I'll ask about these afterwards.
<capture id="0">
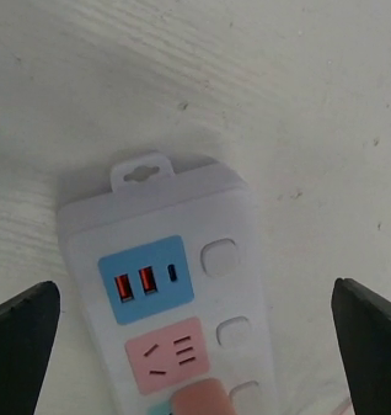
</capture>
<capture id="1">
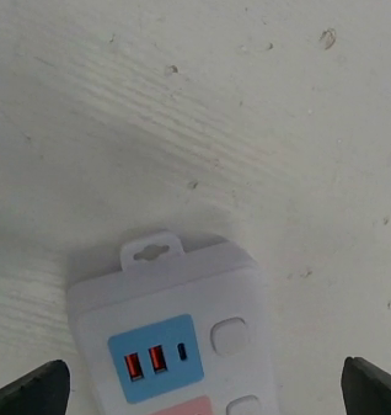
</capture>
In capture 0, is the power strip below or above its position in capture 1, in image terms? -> above
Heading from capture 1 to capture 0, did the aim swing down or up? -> down
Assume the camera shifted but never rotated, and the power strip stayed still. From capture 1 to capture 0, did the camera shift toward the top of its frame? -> no
